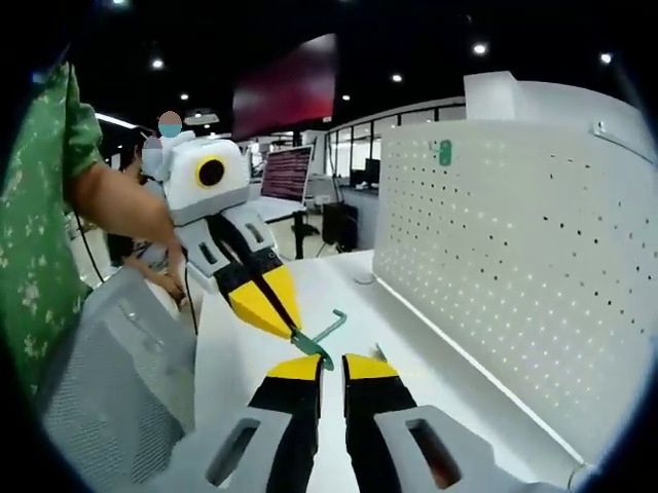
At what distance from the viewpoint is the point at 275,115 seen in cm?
66.0

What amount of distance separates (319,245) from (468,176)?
2710 mm

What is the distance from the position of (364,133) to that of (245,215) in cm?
543.7

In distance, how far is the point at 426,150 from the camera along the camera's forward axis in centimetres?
33.0

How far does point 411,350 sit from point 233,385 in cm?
28.6

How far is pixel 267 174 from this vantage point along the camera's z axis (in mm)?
938

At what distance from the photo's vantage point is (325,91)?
20.62 inches

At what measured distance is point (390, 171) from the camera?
1.433ft

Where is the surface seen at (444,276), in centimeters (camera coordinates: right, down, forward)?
(19.4, 3.9, 34.1)

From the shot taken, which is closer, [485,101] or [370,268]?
[370,268]

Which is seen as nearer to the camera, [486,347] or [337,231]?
[486,347]

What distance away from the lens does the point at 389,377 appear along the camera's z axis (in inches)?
3.17

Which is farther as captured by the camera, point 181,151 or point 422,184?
point 422,184

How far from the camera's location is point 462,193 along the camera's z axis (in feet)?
0.926

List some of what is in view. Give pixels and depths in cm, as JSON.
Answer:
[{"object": "hook", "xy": [307, 347], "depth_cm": 13.1}, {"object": "small green tag", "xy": [444, 153], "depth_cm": 29.4}]

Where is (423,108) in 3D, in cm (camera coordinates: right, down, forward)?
(174.1, -281.2, 322.5)

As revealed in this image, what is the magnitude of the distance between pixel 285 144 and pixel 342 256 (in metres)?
5.283

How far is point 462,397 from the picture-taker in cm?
22.1
